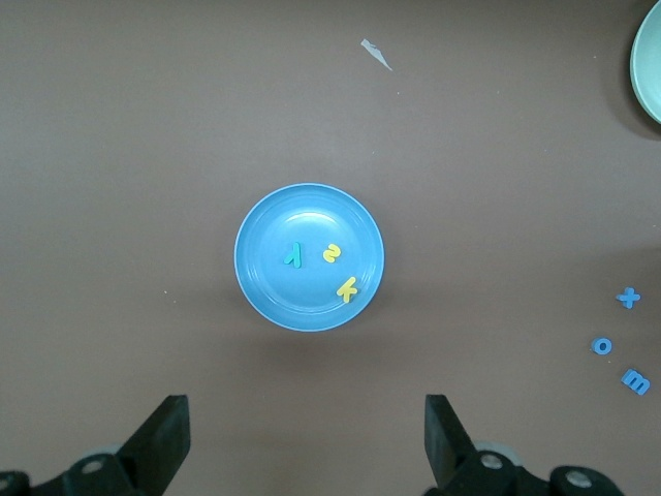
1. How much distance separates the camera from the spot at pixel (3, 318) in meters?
0.555 m
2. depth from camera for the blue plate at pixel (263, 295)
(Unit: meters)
0.545 m
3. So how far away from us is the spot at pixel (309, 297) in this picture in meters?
0.553 m
